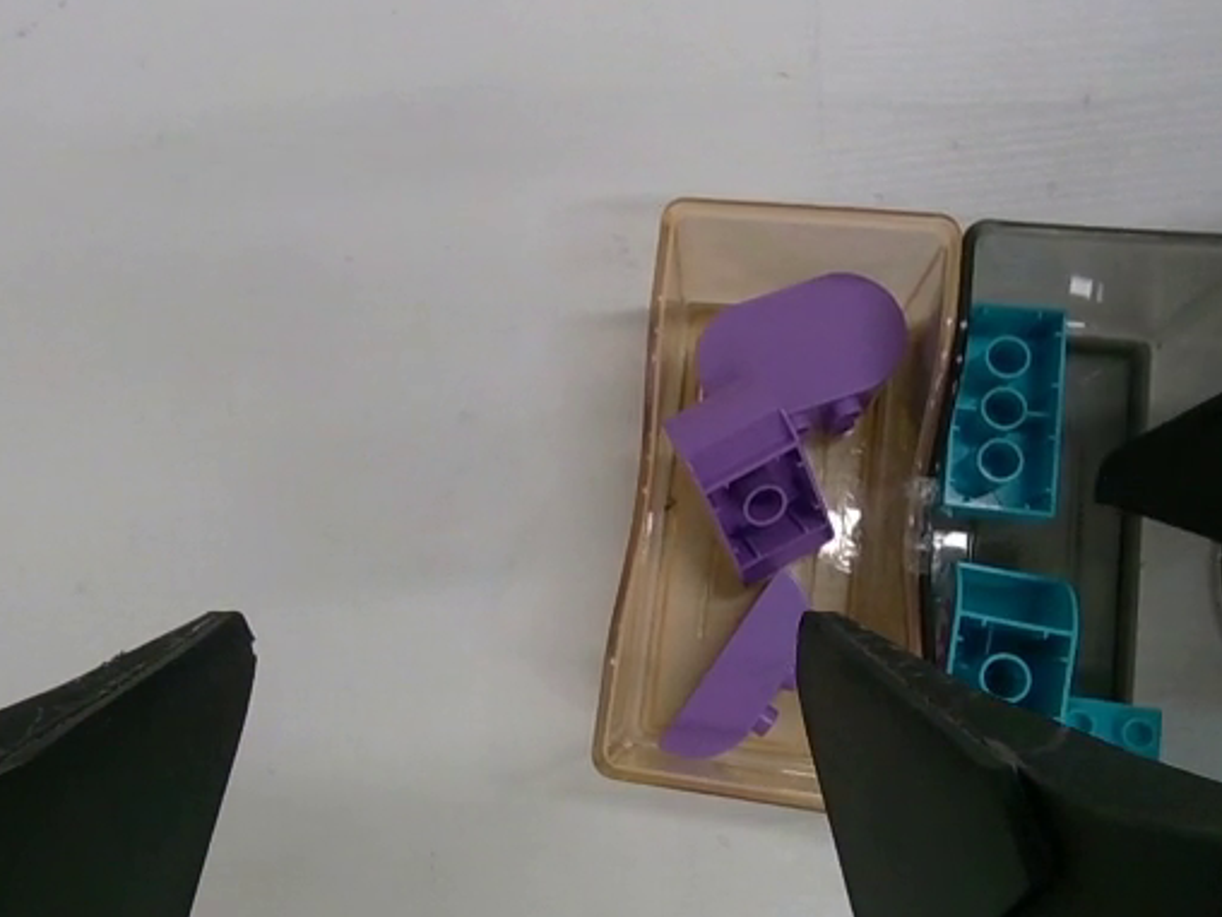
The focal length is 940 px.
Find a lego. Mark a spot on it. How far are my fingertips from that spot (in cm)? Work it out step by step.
Where the fingertips would meet: at (515, 631), depth: about 14.9 cm
Lego: at (1009, 407), depth: about 27.9 cm
Ahead = object depth - fingertip depth = 27.9 - 14.9 = 13.0 cm
Right of the fingertips: about 14.2 cm
Down from the fingertips: about -5.2 cm
Total distance = sqrt(ahead^2 + right^2 + down^2) = sqrt(13.0^2 + 14.2^2 + (-5.2)^2) = 19.9 cm
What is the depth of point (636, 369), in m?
0.324
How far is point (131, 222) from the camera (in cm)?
36.4
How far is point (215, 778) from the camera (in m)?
0.138
